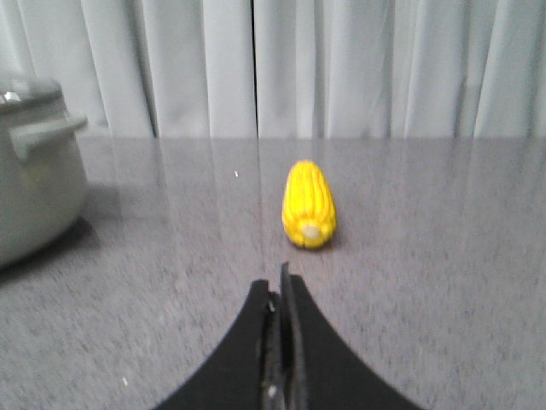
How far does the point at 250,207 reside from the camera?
49.7cm

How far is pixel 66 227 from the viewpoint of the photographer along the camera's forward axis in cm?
41.4

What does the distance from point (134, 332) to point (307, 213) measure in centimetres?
17.5

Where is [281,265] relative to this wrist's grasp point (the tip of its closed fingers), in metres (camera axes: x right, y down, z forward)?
(0.007, 0.030, 0.256)

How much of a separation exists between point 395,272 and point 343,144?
40.8 centimetres

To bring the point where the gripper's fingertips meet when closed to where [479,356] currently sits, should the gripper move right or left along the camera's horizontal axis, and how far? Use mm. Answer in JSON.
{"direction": "right", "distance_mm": 131}

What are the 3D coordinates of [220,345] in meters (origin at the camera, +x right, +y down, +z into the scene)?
(-0.010, 0.029, 0.081)

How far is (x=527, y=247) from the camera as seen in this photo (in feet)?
1.298

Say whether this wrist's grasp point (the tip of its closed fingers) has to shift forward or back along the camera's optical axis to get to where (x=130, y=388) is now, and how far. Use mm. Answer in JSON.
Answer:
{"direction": "forward", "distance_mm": 139}

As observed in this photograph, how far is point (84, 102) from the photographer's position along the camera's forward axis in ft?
2.596

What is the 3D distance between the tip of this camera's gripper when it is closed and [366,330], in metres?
0.201

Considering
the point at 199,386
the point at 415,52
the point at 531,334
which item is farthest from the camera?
the point at 415,52

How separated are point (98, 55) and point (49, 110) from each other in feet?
1.352

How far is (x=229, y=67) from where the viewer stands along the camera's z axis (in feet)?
2.431

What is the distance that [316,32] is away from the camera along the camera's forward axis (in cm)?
70.7

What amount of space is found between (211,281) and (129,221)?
0.161m

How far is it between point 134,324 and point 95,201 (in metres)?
0.263

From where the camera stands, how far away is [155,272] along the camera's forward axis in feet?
1.219

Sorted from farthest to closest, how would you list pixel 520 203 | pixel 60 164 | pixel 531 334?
1. pixel 520 203
2. pixel 60 164
3. pixel 531 334

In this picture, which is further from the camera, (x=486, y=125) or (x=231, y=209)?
(x=486, y=125)

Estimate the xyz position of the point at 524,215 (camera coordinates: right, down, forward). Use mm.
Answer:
(276, 22, 460)

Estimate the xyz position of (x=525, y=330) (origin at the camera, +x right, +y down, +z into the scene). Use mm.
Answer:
(176, 93, 292)

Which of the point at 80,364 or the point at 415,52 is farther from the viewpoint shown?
the point at 415,52

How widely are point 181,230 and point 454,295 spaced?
0.883ft

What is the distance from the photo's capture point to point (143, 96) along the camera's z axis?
0.779 meters

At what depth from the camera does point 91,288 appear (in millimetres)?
353

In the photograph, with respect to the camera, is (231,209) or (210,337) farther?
(231,209)
